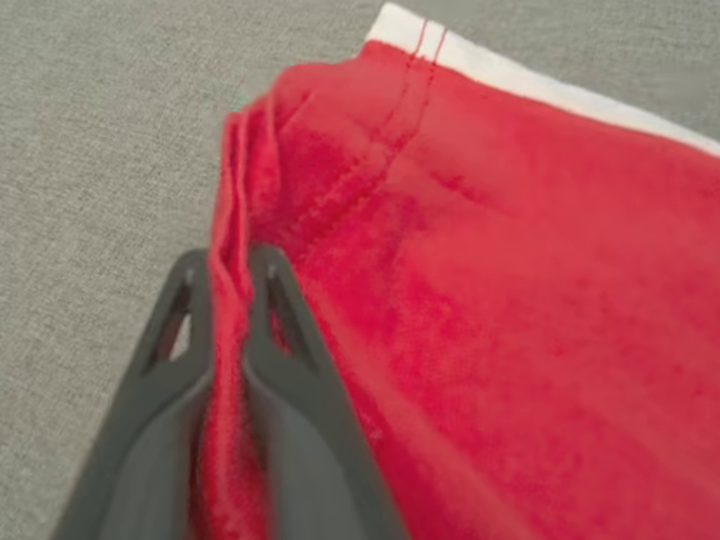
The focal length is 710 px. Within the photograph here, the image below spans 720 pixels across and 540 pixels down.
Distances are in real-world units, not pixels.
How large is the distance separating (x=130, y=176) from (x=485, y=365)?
0.452 feet

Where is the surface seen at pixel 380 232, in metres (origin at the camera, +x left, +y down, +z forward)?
(-0.004, -0.009, 0.166)

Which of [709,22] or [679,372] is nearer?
[679,372]

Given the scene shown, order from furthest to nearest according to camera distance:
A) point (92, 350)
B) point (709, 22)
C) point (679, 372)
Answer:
point (709, 22) → point (92, 350) → point (679, 372)

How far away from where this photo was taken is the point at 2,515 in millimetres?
176

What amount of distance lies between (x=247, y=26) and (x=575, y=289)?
0.17 metres

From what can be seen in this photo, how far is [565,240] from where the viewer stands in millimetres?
170

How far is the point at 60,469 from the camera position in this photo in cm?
18.1

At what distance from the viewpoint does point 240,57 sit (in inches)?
10.33

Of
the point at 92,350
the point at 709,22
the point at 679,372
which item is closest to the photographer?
the point at 679,372

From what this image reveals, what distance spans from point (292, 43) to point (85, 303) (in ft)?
0.41

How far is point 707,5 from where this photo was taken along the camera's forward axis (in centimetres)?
26.9

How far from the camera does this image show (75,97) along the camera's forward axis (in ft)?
0.84

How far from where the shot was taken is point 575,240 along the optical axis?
0.17 metres

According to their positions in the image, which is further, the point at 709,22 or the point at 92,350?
the point at 709,22

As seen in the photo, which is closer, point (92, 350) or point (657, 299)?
point (657, 299)

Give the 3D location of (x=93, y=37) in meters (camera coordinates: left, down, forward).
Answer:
(0.110, -0.098, 0.277)

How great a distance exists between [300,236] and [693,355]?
8.0cm

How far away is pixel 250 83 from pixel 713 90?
0.15 meters

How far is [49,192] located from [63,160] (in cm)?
1.4

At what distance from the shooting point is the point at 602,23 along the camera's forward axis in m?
0.26

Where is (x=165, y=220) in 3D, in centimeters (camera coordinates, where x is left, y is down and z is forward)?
(6.2, -1.5, 22.1)

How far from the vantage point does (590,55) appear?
0.25 meters
